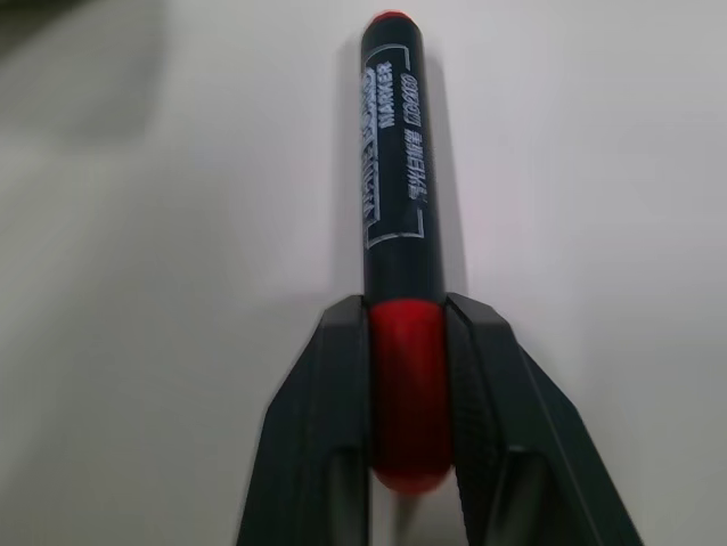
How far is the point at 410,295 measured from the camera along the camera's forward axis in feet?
0.288

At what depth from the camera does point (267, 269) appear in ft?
0.366

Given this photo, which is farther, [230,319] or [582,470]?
[230,319]

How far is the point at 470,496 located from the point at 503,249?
0.198 feet

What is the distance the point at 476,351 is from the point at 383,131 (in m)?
0.058

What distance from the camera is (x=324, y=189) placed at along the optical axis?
0.122 metres

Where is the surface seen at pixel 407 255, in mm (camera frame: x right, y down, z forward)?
(9, -3, 91)

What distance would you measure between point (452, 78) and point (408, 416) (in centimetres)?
10.6

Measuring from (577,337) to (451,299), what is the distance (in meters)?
0.033

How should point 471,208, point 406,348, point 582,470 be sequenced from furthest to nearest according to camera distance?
point 471,208 → point 406,348 → point 582,470

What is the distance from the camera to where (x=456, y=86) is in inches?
5.37

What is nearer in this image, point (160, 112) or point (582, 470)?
point (582, 470)

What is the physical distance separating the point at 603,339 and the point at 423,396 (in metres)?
0.048

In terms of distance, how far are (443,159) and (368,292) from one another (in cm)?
5.2

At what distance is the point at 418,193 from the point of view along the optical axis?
98 mm

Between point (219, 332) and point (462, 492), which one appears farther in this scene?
point (219, 332)

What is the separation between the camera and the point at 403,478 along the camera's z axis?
7.6 centimetres

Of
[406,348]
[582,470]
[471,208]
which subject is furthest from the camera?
[471,208]

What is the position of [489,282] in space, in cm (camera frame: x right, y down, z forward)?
(3.0, 0.2, 10.7)

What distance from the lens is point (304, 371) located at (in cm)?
7.0

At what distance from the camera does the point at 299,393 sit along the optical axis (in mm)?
66

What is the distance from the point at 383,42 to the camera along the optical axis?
0.117 meters

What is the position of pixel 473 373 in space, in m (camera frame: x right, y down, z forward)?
(0.017, 0.015, 0.069)
